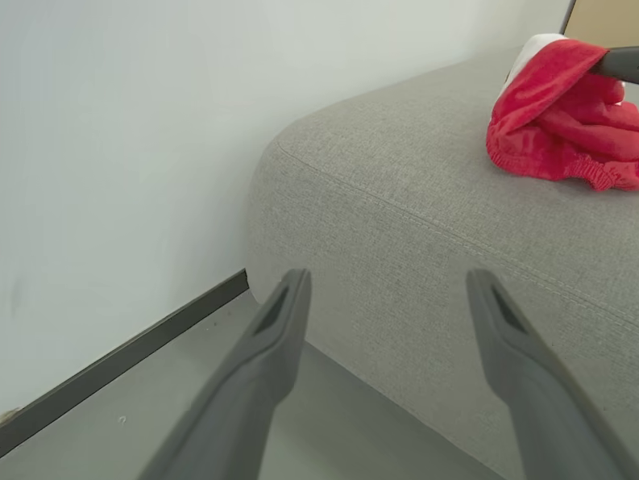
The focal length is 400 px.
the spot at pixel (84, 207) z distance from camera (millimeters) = 448
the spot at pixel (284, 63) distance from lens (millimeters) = 541
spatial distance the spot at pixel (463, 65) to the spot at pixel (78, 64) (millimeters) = 516
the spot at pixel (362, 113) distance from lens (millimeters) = 440
